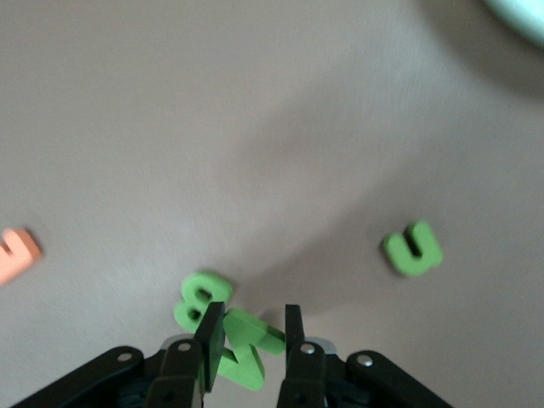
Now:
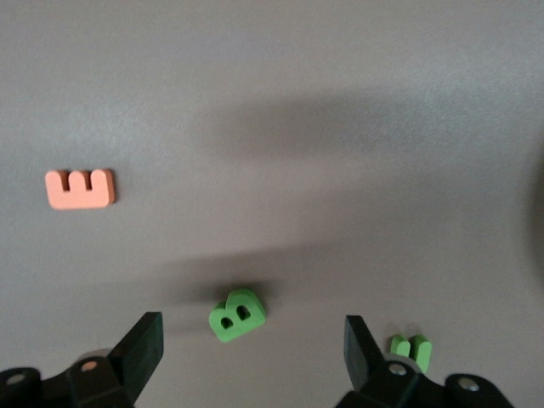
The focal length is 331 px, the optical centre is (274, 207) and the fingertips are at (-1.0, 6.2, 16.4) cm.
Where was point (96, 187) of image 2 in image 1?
[13, 247]
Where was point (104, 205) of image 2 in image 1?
[31, 262]
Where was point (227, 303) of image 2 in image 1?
[183, 290]
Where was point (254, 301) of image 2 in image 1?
[214, 279]
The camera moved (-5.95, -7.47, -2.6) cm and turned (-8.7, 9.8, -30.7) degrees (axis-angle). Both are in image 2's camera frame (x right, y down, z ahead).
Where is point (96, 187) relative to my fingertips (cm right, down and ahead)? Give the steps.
Match in image 1: (13, 247)
Lens distortion: small
Corrected for the turn = (13, 247) rotated by (8.7, -9.8, 30.7) degrees = (-67, 17)
Shift in y = 17 - 187 = -170 px
Pixels from centre = 17 - 207 = -190 px
Depth = (focal length * move down - pixels from centre * move ahead) / shift = (331 * (-7.47) - (-190) * (-2.6)) / (-170) = (-2472.57 - 494) / (-170) = -2966.57 / (-170) = 17.5 cm
Right of the camera: about -9.6 cm
Down from the camera: about -1.1 cm
Offset = (right, down, depth) - fingertips = (-9.6, -1.1, 17.5) - (-1.0, 6.2, 16.4) = (-8.6, -7.3, 1.1) cm
Between the fingers? no
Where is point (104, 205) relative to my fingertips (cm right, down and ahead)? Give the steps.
Match in image 1: (31, 262)
Lens distortion: small
Corrected for the turn = (31, 262) rotated by (8.7, -9.8, 30.7) degrees = (-52, 46)
Shift in y = 46 - 205 = -159 px
Pixels from centre = 46 - 207 = -161 px
Depth = (focal length * move down - pixels from centre * move ahead) / shift = (331 * (-7.47) - (-161) * (-2.6)) / (-159) = (-2472.57 - 418.6) / (-159) = -2891.17 / (-159) = 18.2 cm
Right of the camera = (x - centre x) * depth / focal length = (104 - 274) * 18.2 / 331 = -9.3 cm
Down from the camera = (y - centre y) * depth / focal length = (205 - 207) * 18.2 / 331 = -0.1 cm
Offset = (right, down, depth) - fingertips = (-9.3, -0.1, 18.2) - (-1.0, 6.2, 16.4) = (-8.3, -6.3, 1.8) cm
Between the fingers? no
